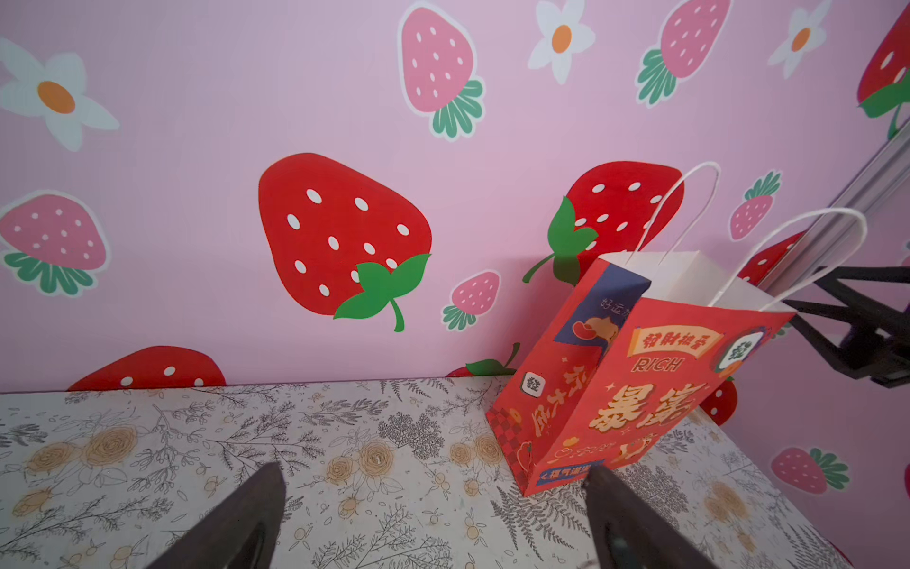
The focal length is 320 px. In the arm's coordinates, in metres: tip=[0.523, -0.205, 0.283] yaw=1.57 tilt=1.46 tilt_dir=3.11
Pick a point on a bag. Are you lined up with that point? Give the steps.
Bag: at (652, 333)
Where the gripper would land if lowered vertically: below the picture
Offset right in the picture ≈ 0.184 m
Offset up in the picture ≈ 0.149 m
Picture right, in the arm's axes = (cos(yaw), sin(yaw)) = (cos(1.57), sin(1.57)) = (0.001, 1.000)
Picture up, in the arm's axes = (-sin(yaw), cos(yaw)) = (-1.000, 0.001)
Move = offset right × picture right + offset up × picture up = 0.184 × (0.001, 1.000) + 0.149 × (-1.000, 0.001) = (-0.149, 0.184) m
Target = tip + move = (0.523, -0.205) + (-0.149, 0.184) = (0.374, -0.021) m
Length of the move = √((-0.149)² + 0.184²) = 0.237 m
Lined up (within 0.02 m)? 0.237 ≥ 0.02, so no
